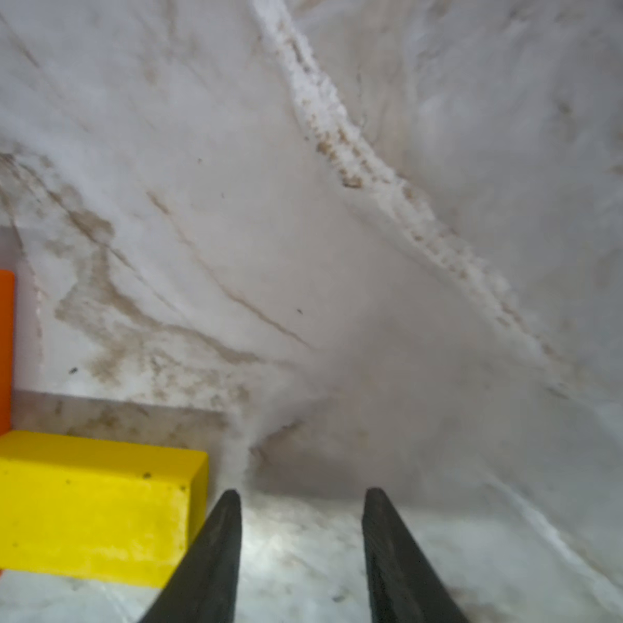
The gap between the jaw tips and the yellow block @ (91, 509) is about 5.7 cm.
